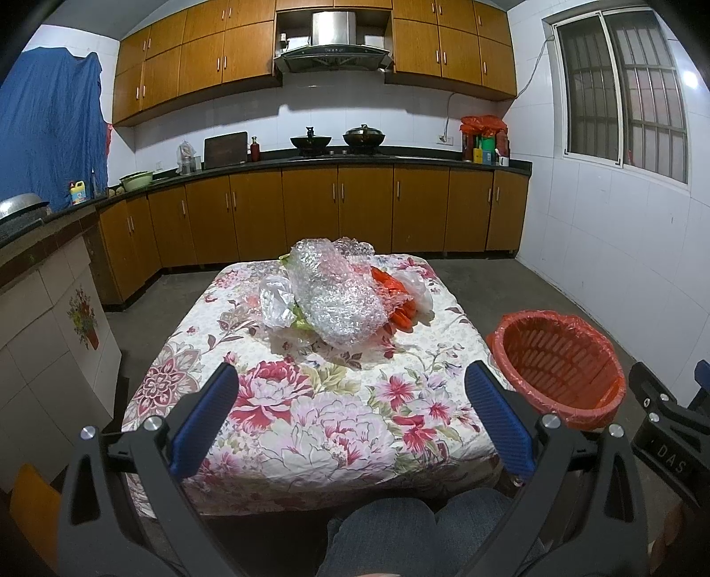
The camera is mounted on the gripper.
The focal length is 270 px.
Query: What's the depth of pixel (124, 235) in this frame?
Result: 135.7 cm
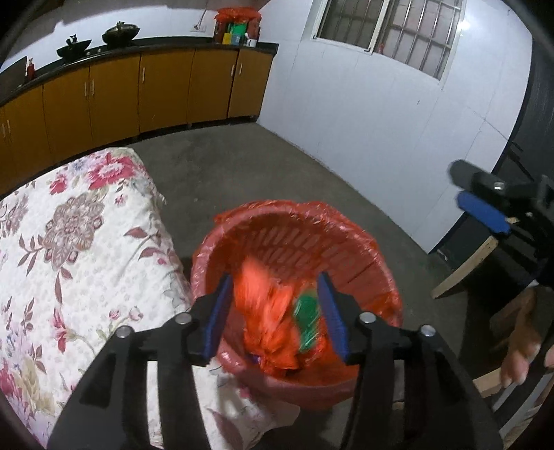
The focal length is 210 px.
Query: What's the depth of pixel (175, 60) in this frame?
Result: 104.7 cm
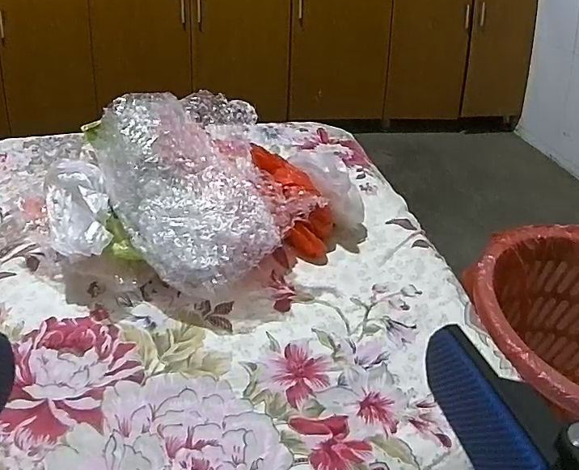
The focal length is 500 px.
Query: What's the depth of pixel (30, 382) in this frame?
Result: 30.4 cm
